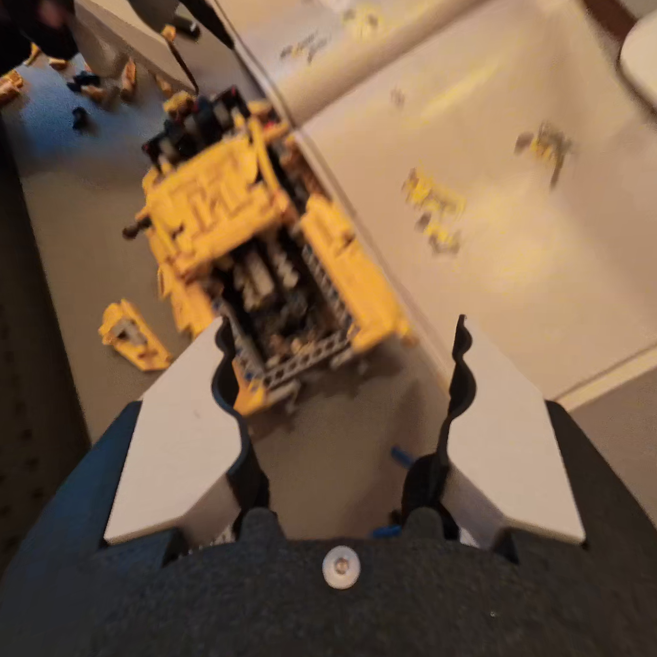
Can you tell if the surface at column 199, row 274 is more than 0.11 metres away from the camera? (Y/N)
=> Y.
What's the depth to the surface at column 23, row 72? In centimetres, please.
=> Roughly 36.1 centimetres.
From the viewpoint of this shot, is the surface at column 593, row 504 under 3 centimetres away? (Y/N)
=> N.
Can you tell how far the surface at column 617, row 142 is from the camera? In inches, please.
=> Roughly 7.8 inches.
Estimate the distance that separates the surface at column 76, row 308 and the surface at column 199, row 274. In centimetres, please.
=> Roughly 15.4 centimetres.
